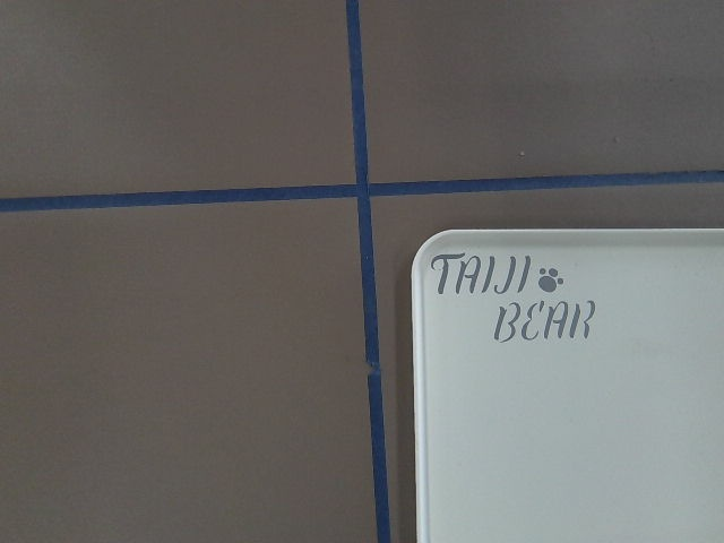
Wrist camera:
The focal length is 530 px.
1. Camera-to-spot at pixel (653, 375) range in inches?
Roughly 16.3 inches.
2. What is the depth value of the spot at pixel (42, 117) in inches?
Roughly 15.4 inches.
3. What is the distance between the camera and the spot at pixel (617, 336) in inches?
Roughly 16.3 inches.
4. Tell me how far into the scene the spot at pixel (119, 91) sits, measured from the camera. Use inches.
Roughly 15.6 inches.
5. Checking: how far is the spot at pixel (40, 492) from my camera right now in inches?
Roughly 14.8 inches.
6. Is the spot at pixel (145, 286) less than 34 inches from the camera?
Yes.
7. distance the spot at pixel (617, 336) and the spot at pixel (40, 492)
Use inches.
Roughly 17.6 inches.
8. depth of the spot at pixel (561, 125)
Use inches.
Roughly 16.6 inches.
